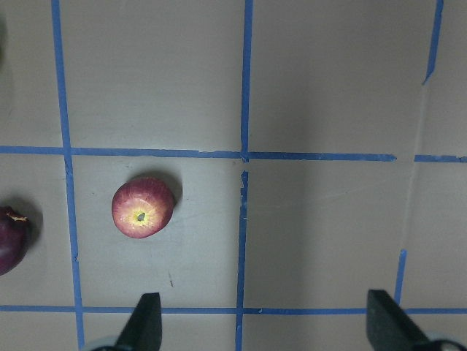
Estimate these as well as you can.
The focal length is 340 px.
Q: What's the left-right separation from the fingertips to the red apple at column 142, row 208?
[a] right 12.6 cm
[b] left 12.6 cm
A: b
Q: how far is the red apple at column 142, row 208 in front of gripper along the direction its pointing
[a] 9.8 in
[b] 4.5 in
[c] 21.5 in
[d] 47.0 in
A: a
